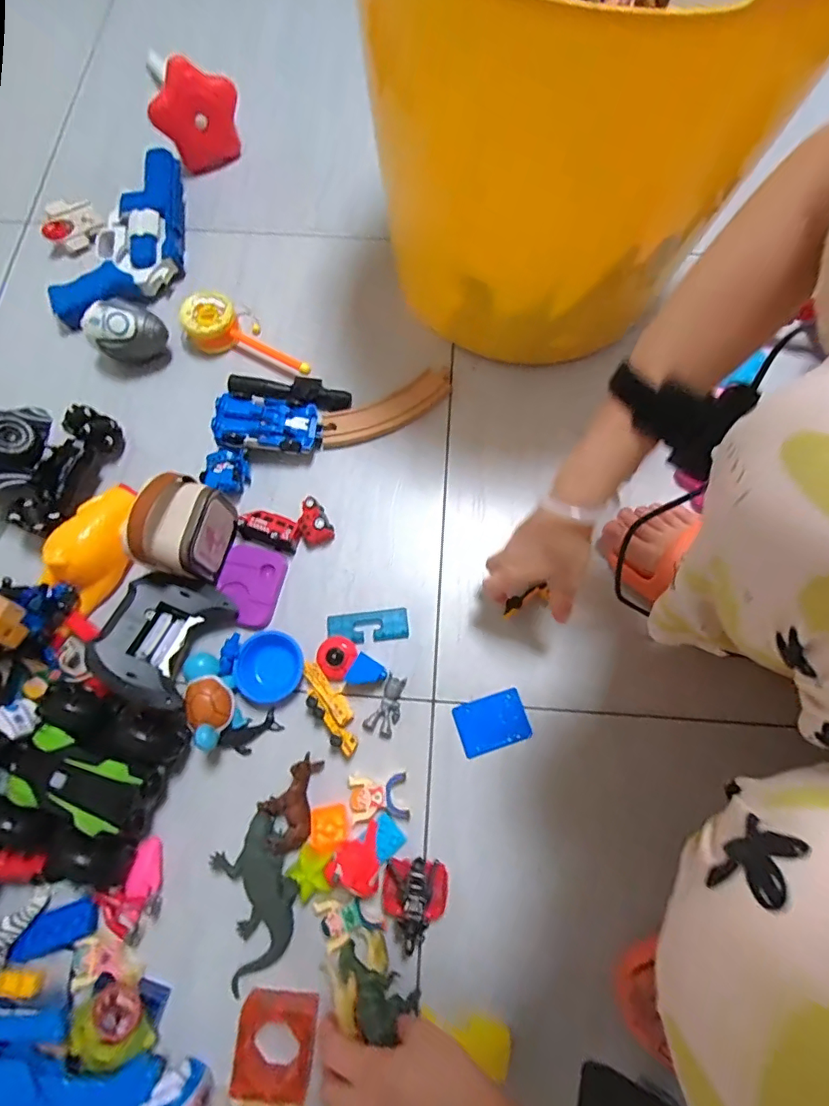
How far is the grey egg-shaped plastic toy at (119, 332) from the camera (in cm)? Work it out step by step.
Edges: (80, 321), (169, 348)
Real size ≈ 11.0 cm
Size in the image = sqrt((169 - 80)^2 + (348 - 321)^2) = 93 px
Focal length ≈ 510 px
Depth = focal length * real size / size in the image = 510 * 11.0 / 93 = 60.3 cm
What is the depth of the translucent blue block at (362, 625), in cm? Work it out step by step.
Edges: (326, 632), (408, 623)
Real size ≈ 8.6 cm
Size in the image = sqrt((408 - 326)^2 + (632 - 623)^2) = 82 px
Depth = focal length * real size / size in the image = 510 * 8.6 / 82 = 53.5 cm
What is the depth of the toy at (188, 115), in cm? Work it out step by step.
Edges: (190, 60), (190, 175)
Real size ≈ 15.4 cm
Size in the image = 175 - 60 = 115 px
Depth = focal length * real size / size in the image = 510 * 15.4 / 115 = 68.3 cm
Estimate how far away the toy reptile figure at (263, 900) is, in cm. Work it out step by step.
Edges: (261, 805), (236, 998)
Real size ≈ 17.0 cm
Size in the image = sqrt((261 - 236)^2 + (998 - 805)^2) = 195 px
Depth = focal length * real size / size in the image = 510 * 17.0 / 195 = 44.5 cm
